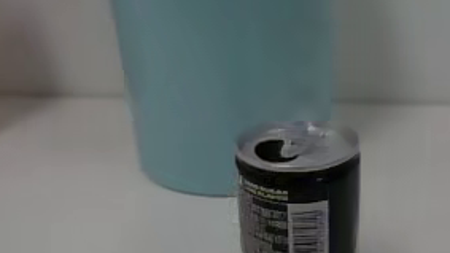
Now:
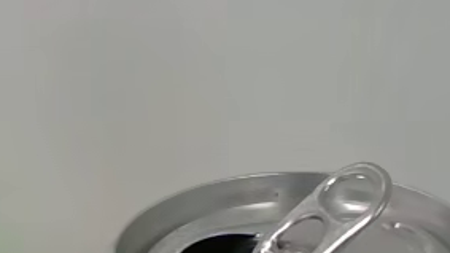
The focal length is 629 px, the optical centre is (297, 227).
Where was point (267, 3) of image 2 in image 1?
out of view
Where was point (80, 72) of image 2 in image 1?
out of view
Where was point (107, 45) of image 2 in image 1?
out of view
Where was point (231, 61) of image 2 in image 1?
out of view
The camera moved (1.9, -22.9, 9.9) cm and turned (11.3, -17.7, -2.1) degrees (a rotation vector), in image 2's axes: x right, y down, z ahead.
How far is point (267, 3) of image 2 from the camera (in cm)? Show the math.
Match in image 1: out of view, so can't triangulate
Estimated depth: about 41.1 cm
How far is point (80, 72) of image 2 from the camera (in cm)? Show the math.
Match in image 1: out of view, so can't triangulate
Estimated depth: about 49.3 cm
